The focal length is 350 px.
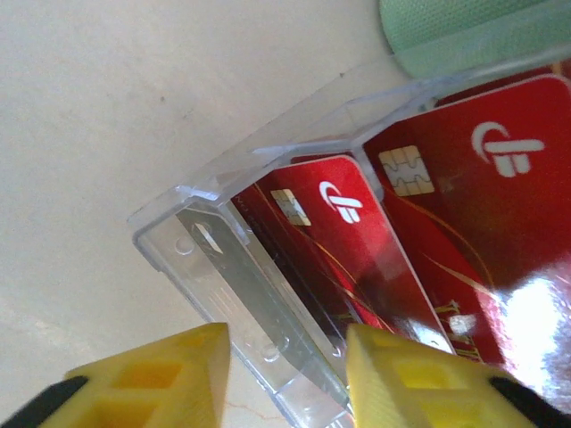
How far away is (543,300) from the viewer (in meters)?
0.068

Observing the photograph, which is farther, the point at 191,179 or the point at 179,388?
the point at 191,179

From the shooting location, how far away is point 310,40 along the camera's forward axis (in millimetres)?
126

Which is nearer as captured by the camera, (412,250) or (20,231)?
(412,250)

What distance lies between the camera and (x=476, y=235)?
69mm

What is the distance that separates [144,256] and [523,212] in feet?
0.367

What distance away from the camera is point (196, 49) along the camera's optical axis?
0.115 m

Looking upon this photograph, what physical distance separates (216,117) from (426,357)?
9.7 centimetres

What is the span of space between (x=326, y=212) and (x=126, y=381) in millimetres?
52

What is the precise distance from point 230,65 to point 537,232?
10.2 centimetres

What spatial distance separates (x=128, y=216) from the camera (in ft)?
0.397

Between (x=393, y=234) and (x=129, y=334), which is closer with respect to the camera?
(x=393, y=234)

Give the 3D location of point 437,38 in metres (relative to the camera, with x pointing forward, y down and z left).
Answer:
(0.112, -0.057, -0.050)

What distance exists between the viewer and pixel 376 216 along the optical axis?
0.066 meters

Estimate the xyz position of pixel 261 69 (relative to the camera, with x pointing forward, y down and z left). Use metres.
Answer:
(0.123, -0.051, 0.008)

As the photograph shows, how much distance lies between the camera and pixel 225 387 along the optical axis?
0.091 meters

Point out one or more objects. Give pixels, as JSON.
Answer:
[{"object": "clear tray", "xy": [224, 258]}]

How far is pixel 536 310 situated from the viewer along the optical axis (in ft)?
0.232
